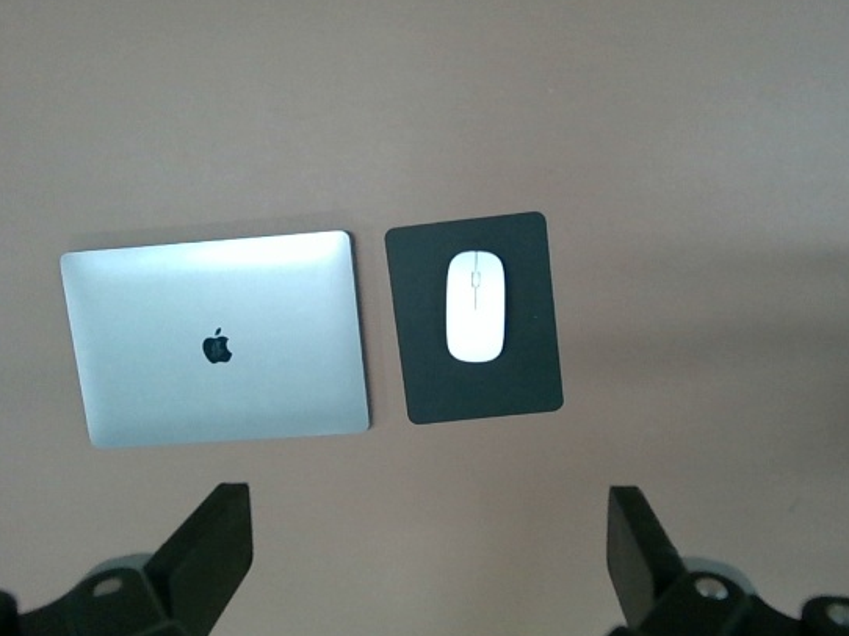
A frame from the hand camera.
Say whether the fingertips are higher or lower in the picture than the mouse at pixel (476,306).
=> In the picture, the fingertips appear lower than the mouse at pixel (476,306).
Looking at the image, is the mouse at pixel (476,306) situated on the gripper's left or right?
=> Confirmed: right.
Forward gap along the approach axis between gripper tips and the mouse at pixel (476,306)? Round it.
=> It's 18 inches.
